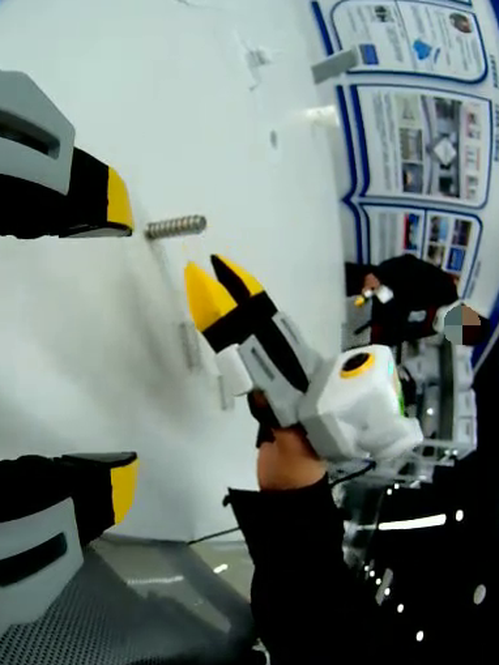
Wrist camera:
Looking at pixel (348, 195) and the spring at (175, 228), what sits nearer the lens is the spring at (175, 228).
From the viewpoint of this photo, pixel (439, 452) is 1986 mm away.
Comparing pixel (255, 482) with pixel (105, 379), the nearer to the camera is pixel (105, 379).
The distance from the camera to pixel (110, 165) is 167 mm.
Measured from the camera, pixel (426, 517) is 3372 mm away.
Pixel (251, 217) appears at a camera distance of 380 mm.
